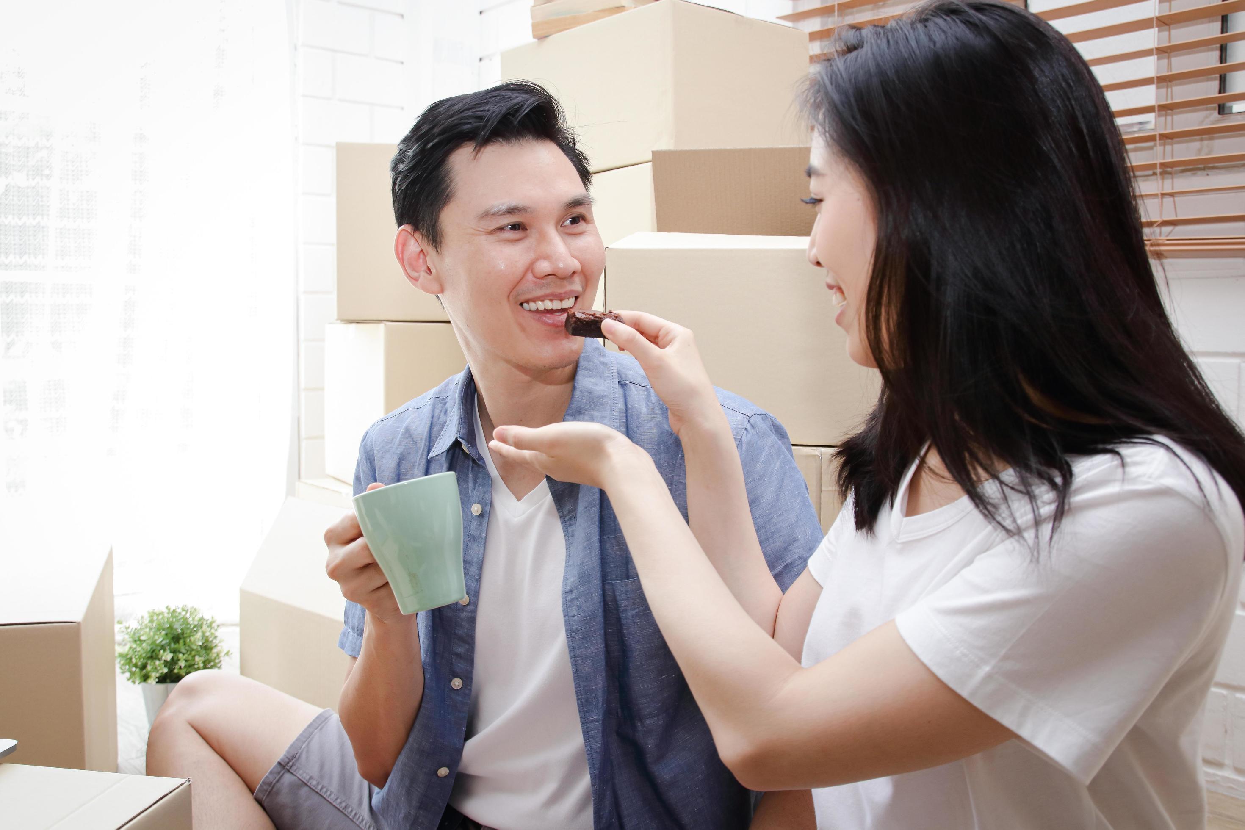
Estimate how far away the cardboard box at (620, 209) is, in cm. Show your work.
Opposite edges: (650, 162), (605, 246)
Real size ≈ 17.4 cm
Size in the image = √((650 − 605)² + (246 − 162)²) = 95 px
Focal length ≈ 890 px
Distance = focal length × real size ÷ size in the image = 890 × 17.4 ÷ 95 = 163.0 cm
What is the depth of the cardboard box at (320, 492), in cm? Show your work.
Opposite edges: (296, 484), (352, 495)
Real size ≈ 14.4 cm
Size in the image = √((352 − 296)² + (495 − 484)²) = 57 px
Distance = focal length × real size ÷ size in the image = 890 × 14.4 ÷ 57 = 224.8 cm
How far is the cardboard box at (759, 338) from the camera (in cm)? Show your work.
Opposite edges: (618, 240), (864, 418)
Real size ≈ 40.9 cm
Size in the image = √((864 − 618)² + (418 − 240)²) = 304 px
Distance = focal length × real size ÷ size in the image = 890 × 40.9 ÷ 304 = 119.7 cm
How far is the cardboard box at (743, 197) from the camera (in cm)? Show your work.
Opposite edges: (653, 191), (808, 191)
Real size ≈ 23.5 cm
Size in the image = 808 − 653 = 155 px
Distance = focal length × real size ÷ size in the image = 890 × 23.5 ÷ 155 = 134.9 cm
